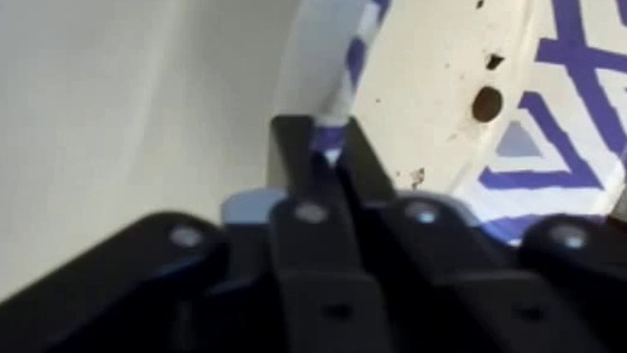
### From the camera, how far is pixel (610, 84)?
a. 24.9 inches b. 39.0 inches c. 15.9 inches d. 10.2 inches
d.

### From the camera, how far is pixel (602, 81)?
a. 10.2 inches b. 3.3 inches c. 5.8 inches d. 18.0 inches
a.

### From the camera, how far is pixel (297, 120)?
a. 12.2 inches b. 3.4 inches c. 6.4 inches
c.

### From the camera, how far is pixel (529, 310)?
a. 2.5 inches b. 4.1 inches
b.

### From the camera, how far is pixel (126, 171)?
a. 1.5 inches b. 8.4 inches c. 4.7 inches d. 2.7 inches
b.

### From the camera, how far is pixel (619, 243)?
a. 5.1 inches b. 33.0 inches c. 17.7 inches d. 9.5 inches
a.

